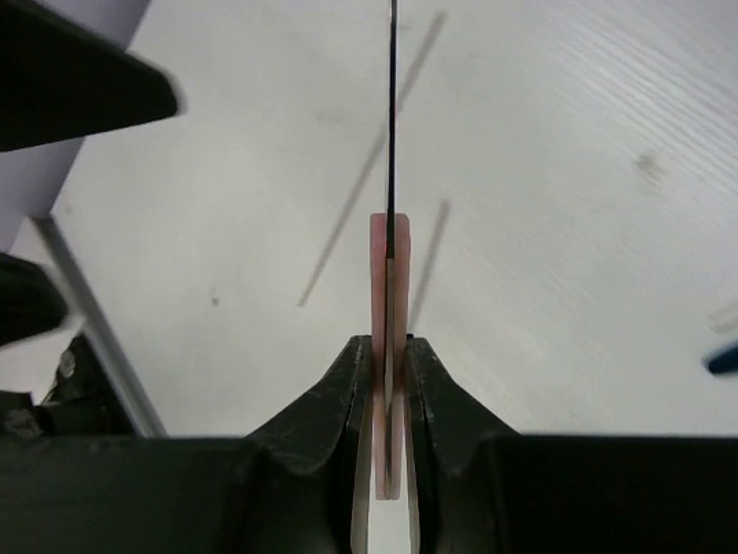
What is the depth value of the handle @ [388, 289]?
I'd estimate 126 millimeters.

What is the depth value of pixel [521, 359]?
I'd estimate 321 millimeters.

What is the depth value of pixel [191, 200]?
I'd estimate 500 millimeters.

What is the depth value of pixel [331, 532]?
I'd estimate 65 millimeters.

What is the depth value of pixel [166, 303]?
I'd estimate 519 millimeters.

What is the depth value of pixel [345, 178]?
I'd estimate 399 millimeters.

